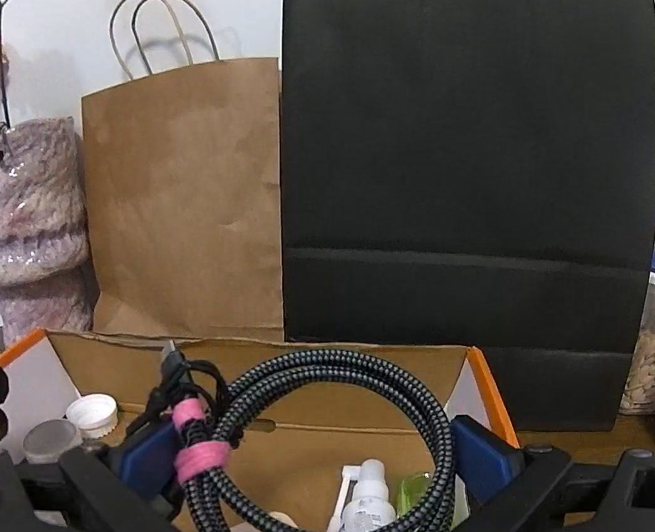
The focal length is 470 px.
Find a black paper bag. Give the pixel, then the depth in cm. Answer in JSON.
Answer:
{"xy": [466, 160], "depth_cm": 27.9}

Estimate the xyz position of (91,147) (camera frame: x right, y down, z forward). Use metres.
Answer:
(-0.228, -0.120, 0.402)

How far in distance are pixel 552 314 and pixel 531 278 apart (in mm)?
30

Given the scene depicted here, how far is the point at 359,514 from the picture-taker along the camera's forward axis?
0.212 meters

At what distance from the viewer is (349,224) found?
30.3 cm

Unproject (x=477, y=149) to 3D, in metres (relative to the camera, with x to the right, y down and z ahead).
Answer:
(0.093, -0.074, 0.275)

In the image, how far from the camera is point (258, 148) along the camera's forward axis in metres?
0.357

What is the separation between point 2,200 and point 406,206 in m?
0.344

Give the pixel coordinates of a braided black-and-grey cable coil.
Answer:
(354, 392)

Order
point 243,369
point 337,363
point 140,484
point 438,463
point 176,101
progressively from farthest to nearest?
point 176,101
point 243,369
point 337,363
point 438,463
point 140,484

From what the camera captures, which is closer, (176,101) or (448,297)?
(448,297)

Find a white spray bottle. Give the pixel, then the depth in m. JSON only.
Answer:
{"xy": [369, 498], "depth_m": 0.224}

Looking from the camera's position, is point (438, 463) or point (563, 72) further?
point (563, 72)

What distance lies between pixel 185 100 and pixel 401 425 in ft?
1.001

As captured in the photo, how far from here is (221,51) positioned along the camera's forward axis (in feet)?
1.295

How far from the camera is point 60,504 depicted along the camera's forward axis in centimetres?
7.3

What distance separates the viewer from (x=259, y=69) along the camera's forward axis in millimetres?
346

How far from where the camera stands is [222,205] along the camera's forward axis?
1.189 ft

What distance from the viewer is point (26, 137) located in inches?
13.54

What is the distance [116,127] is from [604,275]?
41.7 cm
